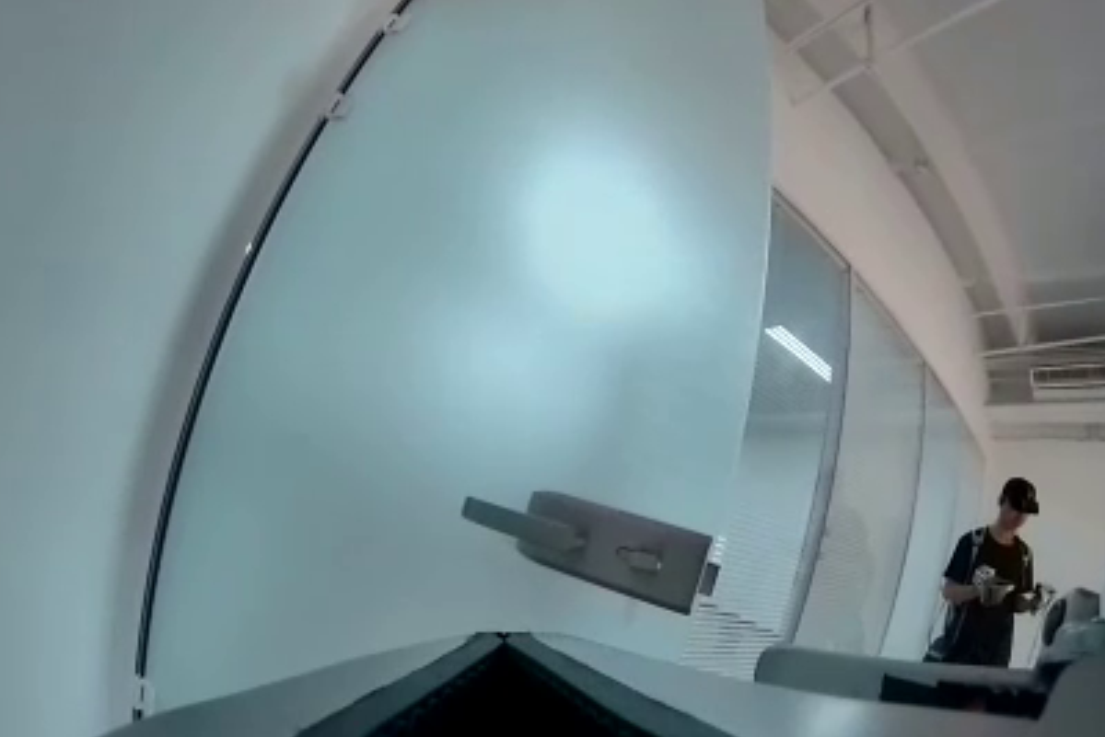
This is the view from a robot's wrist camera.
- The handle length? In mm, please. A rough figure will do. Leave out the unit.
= 228
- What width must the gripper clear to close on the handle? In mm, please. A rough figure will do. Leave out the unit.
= 71
